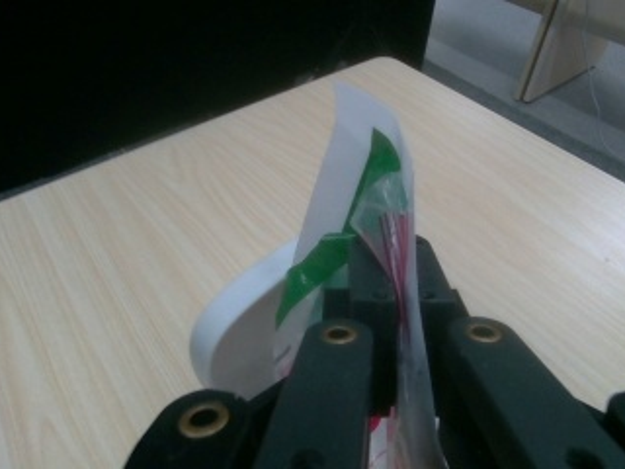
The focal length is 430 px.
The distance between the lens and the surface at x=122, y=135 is 656 millimetres.
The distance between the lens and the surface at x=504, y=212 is 393 millimetres.
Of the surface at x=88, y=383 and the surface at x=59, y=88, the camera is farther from the surface at x=59, y=88.
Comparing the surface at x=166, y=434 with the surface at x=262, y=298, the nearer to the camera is the surface at x=166, y=434.
